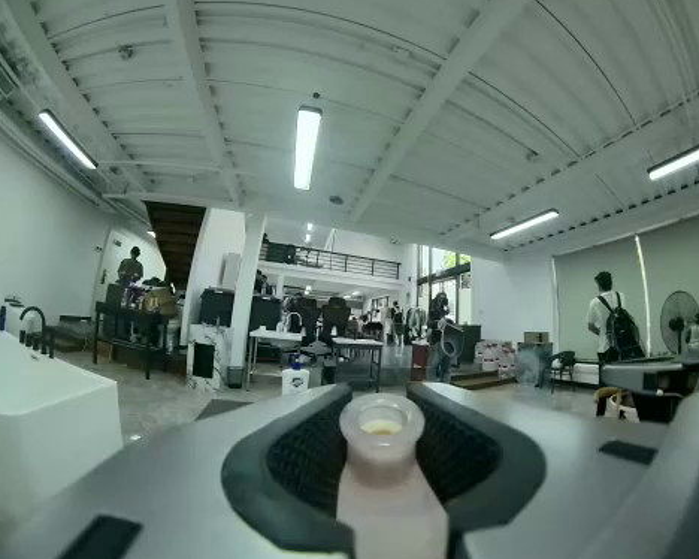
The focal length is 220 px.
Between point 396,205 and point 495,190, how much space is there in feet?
5.190

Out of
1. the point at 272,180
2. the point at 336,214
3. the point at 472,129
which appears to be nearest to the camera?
the point at 472,129

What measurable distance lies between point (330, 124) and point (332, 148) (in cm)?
38.2

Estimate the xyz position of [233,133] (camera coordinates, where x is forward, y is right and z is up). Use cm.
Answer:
(229.5, -142.2, 170.5)

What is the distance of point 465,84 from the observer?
53.25 inches

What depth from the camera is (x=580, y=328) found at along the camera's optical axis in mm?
3231

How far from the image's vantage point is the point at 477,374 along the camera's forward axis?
3.854 meters

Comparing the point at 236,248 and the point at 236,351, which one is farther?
the point at 236,248

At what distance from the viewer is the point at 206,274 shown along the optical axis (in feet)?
13.139

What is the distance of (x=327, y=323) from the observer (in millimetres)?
4262

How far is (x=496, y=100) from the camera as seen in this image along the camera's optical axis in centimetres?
140.4

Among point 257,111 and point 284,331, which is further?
point 284,331

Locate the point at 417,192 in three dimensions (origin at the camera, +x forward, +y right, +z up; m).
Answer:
(3.137, 1.001, 1.316)

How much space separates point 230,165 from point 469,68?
3.054 meters

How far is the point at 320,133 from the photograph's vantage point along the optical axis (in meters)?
2.237

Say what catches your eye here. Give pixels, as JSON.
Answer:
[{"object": "pale bottle", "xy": [387, 520]}]

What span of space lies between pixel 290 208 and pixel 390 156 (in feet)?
7.244

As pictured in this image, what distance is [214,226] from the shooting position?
4023 mm
